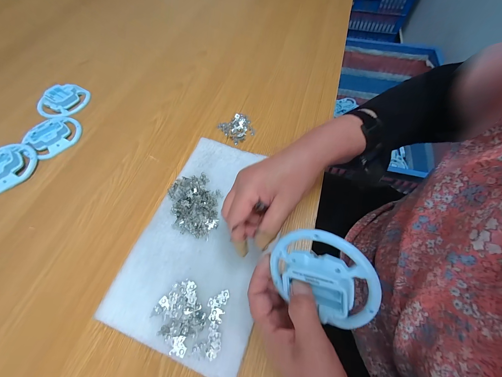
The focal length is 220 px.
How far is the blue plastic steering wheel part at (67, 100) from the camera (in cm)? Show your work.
Endpoints: (37, 103), (90, 97)
Actual span ≈ 11.3 cm
Span in pixels = sqrt((90 - 37)^2 + (103 - 97)^2) = 53 px
Depth = focal length * actual span / span in pixels = 220 * 11.3 / 53 = 46.9 cm
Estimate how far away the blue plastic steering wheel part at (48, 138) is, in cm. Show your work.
Endpoints: (33, 148), (78, 121)
Actual span ≈ 10.0 cm
Span in pixels = sqrt((78 - 33)^2 + (148 - 121)^2) = 52 px
Depth = focal length * actual span / span in pixels = 220 * 10.0 / 52 = 42.3 cm
